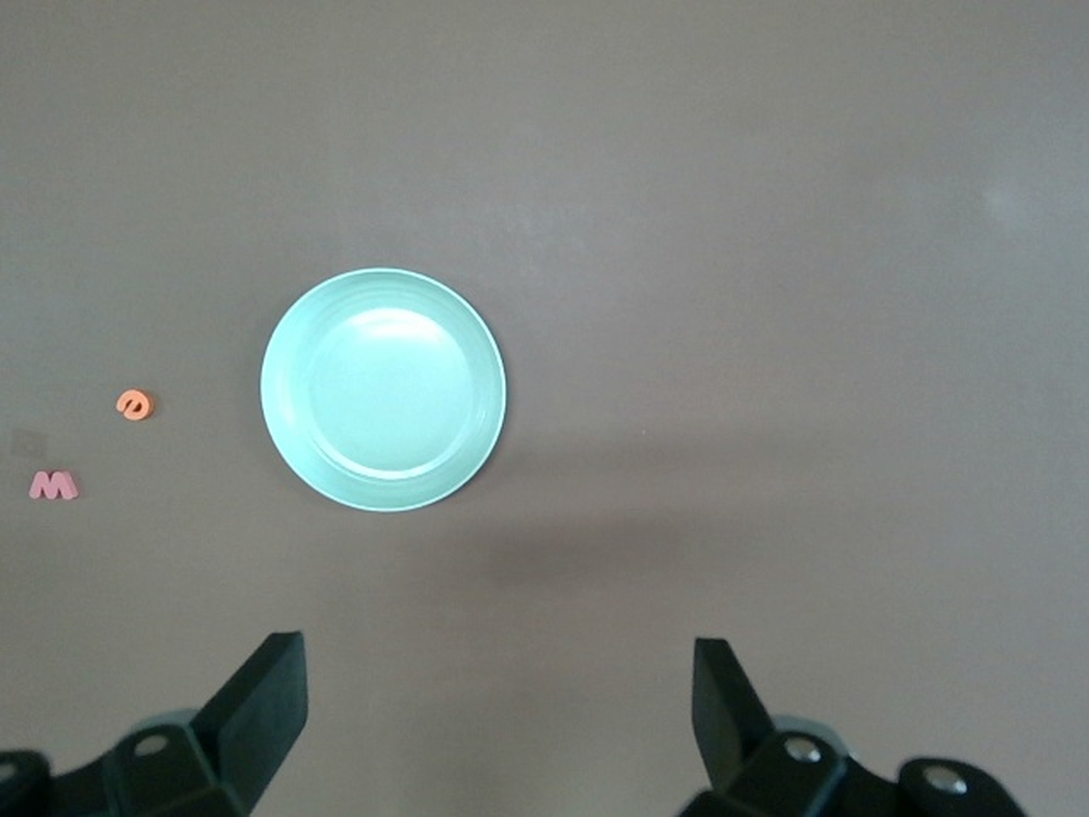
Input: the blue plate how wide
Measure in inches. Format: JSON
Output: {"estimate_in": 7.8}
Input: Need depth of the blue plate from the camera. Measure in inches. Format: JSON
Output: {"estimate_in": 21.8}
